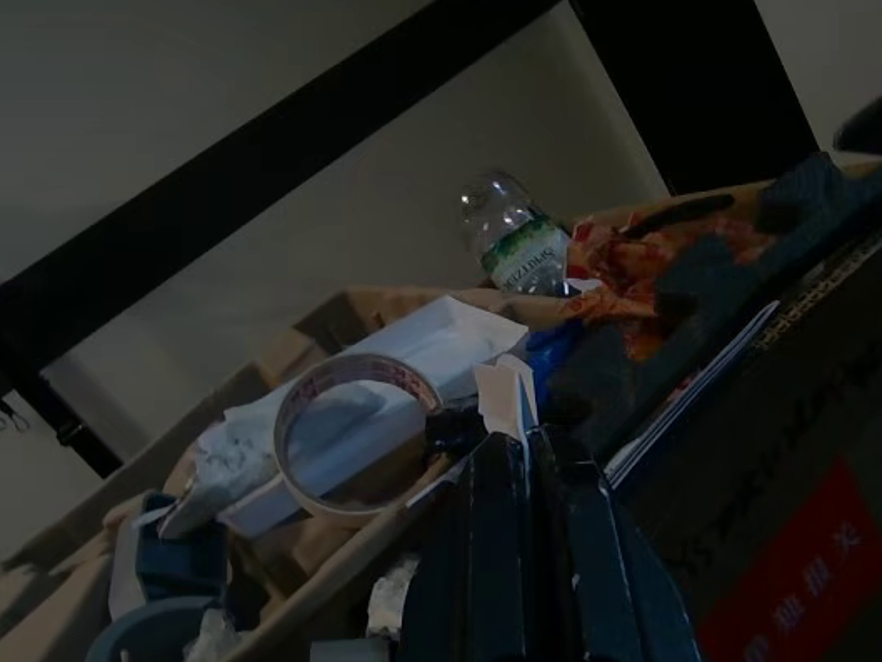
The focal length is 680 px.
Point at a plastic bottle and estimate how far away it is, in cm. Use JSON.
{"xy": [514, 244], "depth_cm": 48.9}
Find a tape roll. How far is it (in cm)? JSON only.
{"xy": [354, 429], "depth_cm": 32.7}
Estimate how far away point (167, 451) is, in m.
0.460
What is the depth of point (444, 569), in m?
0.076
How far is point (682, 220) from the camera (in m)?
0.342
